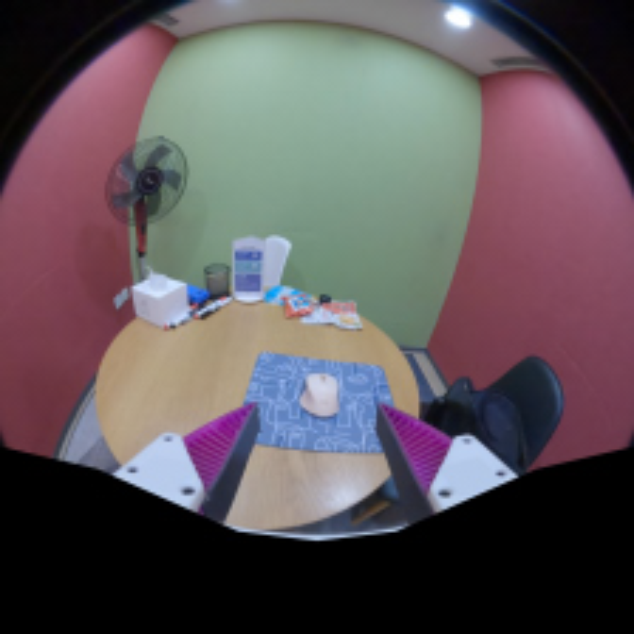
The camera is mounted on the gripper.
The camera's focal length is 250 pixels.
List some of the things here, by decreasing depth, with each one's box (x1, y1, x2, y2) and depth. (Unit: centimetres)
- black electric fan: [105, 136, 187, 280], 76.9 cm
- orange snack packet: [283, 294, 314, 317], 75.4 cm
- white tissue box: [133, 277, 190, 328], 58.0 cm
- black backpack: [425, 379, 529, 476], 55.9 cm
- blue mouse pad: [246, 354, 393, 453], 49.2 cm
- beige computer mouse: [300, 374, 340, 416], 43.1 cm

